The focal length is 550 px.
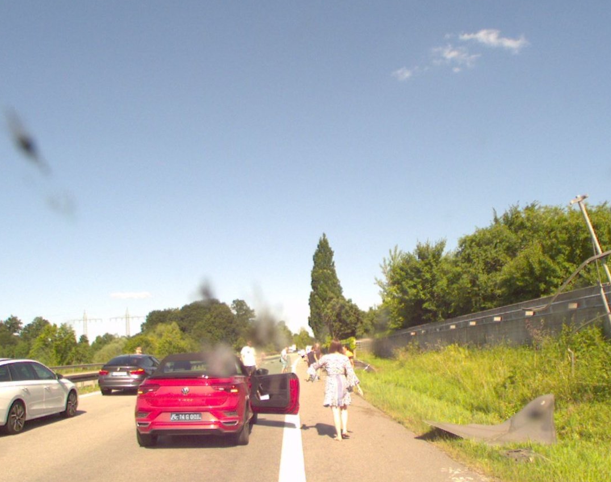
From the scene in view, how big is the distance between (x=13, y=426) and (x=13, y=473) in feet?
11.6

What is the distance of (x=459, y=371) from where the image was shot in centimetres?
1728

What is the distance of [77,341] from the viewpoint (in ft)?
242

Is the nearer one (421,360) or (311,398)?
(311,398)

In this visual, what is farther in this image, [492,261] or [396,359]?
[396,359]

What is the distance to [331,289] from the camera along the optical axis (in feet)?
216

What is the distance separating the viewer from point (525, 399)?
12.2m

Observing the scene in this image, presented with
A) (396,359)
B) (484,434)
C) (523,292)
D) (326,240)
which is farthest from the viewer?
(326,240)

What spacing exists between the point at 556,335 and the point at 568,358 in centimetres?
317

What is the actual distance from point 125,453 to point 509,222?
21330 mm

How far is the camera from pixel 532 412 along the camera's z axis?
33.4 feet

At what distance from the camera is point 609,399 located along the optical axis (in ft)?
31.5

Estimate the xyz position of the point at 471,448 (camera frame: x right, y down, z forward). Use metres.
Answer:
(2.42, 2.96, 7.65)

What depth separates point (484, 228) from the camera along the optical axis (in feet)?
75.6

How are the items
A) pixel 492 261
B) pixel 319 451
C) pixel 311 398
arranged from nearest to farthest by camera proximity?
pixel 319 451, pixel 311 398, pixel 492 261

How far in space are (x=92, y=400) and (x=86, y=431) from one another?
25.0ft

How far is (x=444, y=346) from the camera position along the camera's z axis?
2224 cm

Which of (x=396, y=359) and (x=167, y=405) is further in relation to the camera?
(x=396, y=359)

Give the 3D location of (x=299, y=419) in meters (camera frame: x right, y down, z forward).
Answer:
(-0.11, 3.83, 11.54)

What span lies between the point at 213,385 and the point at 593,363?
783 centimetres

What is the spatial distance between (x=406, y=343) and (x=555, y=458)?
27668 mm

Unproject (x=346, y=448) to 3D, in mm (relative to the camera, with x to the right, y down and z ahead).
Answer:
(637, 3112, 8018)

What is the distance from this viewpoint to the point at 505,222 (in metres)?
25.2
